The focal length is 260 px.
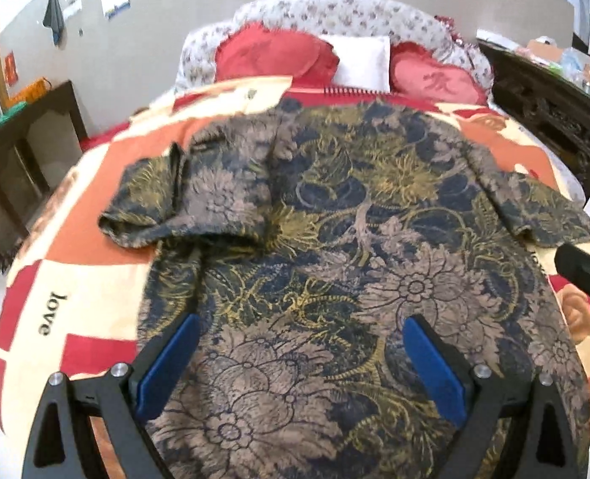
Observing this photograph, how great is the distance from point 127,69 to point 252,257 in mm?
1525

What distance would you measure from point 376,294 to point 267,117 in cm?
27.2

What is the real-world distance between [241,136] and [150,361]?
308 millimetres

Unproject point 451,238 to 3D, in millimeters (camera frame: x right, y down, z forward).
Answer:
(161, -2, 231)

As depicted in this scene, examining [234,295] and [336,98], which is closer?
[234,295]

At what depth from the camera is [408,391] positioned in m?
0.140

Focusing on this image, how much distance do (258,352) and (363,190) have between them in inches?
8.01

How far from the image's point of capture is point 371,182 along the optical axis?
286 millimetres

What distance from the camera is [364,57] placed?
67.9 cm

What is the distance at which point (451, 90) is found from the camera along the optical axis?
0.664 metres

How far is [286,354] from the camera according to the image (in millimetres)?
172

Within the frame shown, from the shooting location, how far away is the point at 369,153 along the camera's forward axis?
0.993 feet

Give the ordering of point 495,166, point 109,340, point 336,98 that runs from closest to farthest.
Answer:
point 109,340, point 495,166, point 336,98

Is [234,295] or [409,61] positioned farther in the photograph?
[409,61]

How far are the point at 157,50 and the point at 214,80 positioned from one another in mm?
569

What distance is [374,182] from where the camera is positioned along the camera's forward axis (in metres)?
0.285

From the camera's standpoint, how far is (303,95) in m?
0.418

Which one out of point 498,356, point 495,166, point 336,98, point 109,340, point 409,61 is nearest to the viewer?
point 498,356

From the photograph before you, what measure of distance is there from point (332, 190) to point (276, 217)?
0.235 ft

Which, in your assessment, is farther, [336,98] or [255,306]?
[336,98]

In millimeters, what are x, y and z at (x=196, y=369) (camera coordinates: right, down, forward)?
(-74, 96, 164)

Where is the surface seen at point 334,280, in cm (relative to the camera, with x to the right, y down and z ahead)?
(3.3, 3.4, 21.2)

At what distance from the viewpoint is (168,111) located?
0.453 m
